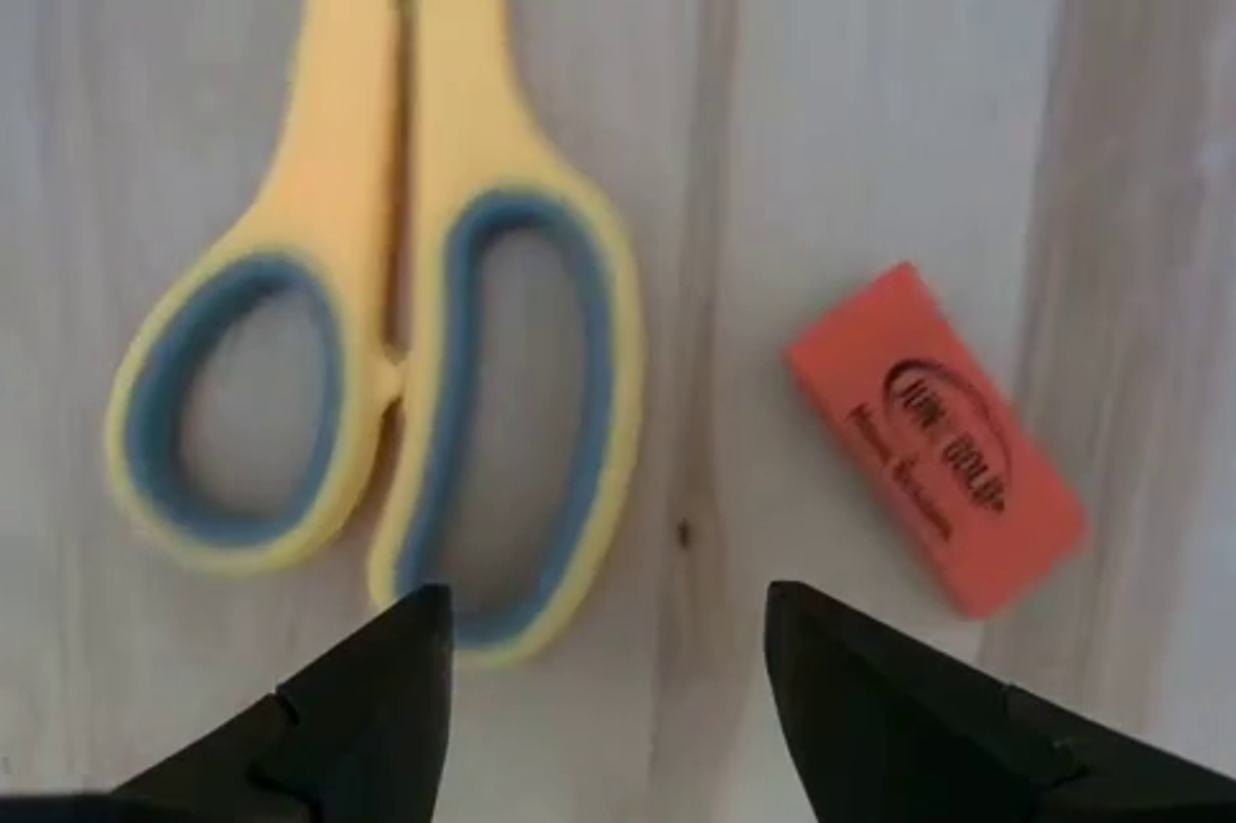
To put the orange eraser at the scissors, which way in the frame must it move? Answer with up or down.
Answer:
up
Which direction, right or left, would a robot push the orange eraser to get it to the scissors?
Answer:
left
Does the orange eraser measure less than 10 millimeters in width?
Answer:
no
